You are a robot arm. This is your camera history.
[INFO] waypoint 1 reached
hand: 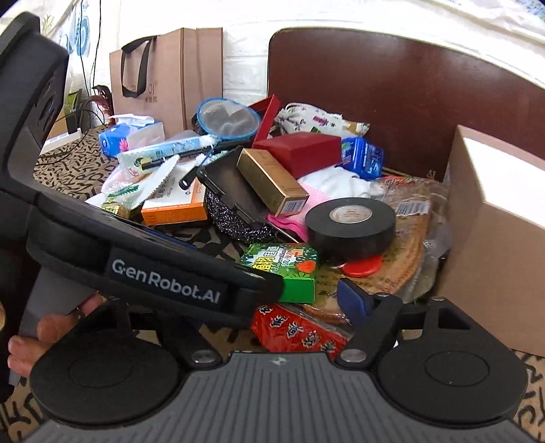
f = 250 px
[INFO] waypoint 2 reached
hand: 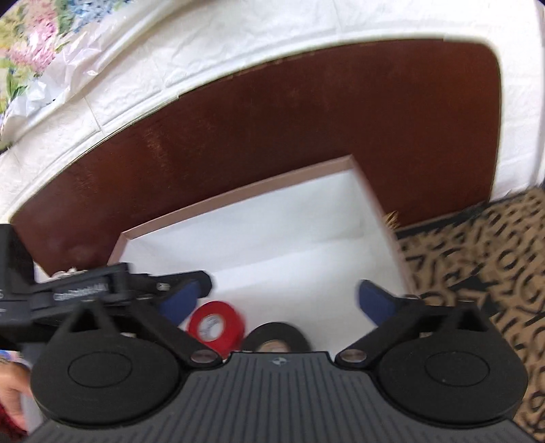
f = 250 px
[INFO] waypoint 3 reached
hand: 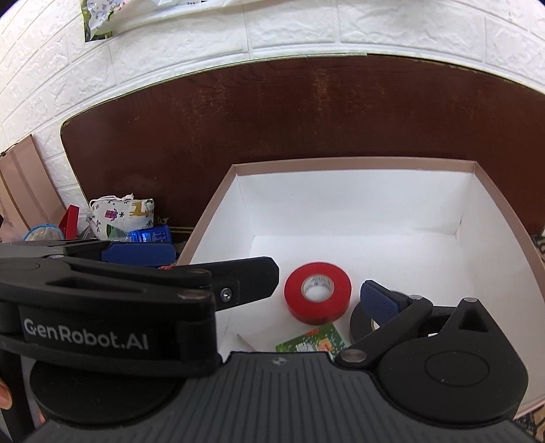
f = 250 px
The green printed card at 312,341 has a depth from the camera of 21.4 centimetres.
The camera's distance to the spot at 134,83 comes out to 26.8 centimetres.
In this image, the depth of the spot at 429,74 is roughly 19.5 centimetres.
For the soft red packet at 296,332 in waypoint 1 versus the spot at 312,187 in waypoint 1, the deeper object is the spot at 312,187 in waypoint 1.
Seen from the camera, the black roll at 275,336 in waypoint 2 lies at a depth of 23.2 centimetres.
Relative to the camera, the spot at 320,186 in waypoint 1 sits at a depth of 25.8 centimetres.
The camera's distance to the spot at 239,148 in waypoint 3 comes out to 28.7 centimetres.
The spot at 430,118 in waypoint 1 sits 30.9 centimetres from the camera.
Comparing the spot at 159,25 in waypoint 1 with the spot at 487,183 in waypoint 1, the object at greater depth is the spot at 159,25 in waypoint 1.
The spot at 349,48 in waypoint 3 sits 22.4 centimetres from the camera.
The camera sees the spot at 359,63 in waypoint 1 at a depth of 32.9 centimetres.
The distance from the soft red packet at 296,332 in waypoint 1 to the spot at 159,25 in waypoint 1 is 76.3 centimetres.
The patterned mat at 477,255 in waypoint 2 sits 23.0 centimetres from the camera.
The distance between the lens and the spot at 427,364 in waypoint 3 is 4.9 centimetres.
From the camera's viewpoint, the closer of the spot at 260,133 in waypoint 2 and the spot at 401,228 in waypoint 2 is the spot at 260,133 in waypoint 2.
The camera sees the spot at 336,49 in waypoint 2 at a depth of 17.6 centimetres.
